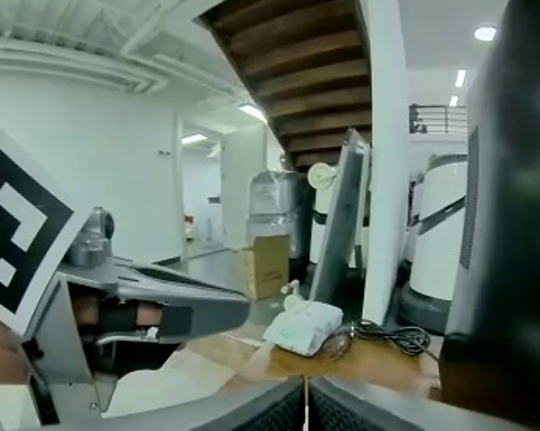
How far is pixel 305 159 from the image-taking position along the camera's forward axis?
13.096 feet

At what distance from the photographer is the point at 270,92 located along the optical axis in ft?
9.961

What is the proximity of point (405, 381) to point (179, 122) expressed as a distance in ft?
15.658

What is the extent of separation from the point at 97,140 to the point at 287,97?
9.030ft

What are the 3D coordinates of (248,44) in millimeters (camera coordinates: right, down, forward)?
(-294, -2032, 2603)

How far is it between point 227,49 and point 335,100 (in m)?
1.438

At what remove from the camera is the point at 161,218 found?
4.104 m

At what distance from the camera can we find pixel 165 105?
398.5 cm

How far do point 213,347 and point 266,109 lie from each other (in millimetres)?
3080

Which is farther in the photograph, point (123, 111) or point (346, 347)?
point (123, 111)

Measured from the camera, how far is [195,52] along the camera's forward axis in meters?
3.107

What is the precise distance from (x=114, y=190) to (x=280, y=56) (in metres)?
2.956

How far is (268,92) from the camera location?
3.050 metres

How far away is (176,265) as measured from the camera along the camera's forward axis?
13.832ft

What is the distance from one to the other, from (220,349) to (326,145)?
306.4 centimetres

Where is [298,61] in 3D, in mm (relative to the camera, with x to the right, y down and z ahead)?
(281, -1808, 2592)

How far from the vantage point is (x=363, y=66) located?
2359 mm

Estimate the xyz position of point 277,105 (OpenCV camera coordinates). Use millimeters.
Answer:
(85, -1553, 3264)

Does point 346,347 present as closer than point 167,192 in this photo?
Yes

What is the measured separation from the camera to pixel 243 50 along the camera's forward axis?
2.724 metres
